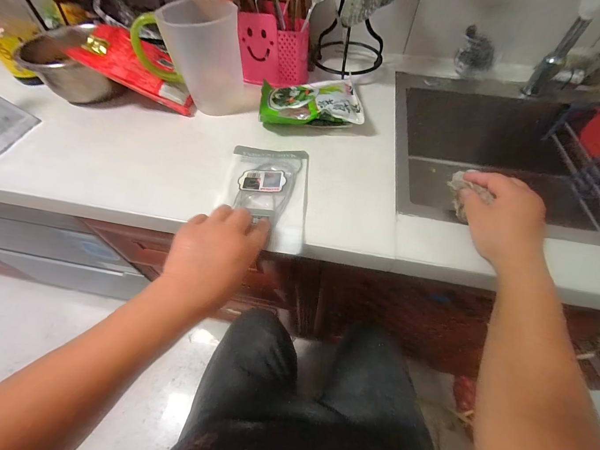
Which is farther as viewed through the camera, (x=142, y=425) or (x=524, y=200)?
(x=142, y=425)

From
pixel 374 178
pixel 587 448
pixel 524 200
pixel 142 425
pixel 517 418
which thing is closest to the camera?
pixel 587 448

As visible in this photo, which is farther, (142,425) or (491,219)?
(142,425)

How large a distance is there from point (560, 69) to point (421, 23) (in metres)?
0.306

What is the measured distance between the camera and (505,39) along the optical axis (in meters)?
0.571

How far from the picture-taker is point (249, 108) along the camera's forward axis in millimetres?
585

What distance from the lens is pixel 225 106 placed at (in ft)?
1.852

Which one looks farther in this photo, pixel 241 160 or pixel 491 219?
pixel 241 160

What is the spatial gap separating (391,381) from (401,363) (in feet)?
0.130

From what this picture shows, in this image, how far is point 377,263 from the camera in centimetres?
38.5

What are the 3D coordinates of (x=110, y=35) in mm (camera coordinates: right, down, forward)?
(-369, -369, 511)

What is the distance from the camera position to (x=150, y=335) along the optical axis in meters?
0.244

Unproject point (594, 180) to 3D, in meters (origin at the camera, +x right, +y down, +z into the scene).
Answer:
(0.564, -0.086, 0.502)

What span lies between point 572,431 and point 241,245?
34.0 cm

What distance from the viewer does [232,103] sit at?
1.856ft

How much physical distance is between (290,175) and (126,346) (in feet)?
1.001

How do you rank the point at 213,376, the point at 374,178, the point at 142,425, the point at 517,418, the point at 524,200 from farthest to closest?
the point at 142,425
the point at 213,376
the point at 374,178
the point at 524,200
the point at 517,418

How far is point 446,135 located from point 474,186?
412mm

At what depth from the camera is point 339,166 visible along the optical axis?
46.1 cm

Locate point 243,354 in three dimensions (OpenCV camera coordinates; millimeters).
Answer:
(-122, 277, 563)

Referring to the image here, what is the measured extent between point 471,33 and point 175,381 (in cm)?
142.7

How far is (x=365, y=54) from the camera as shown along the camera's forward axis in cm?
67.1

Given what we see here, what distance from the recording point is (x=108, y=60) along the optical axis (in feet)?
1.567
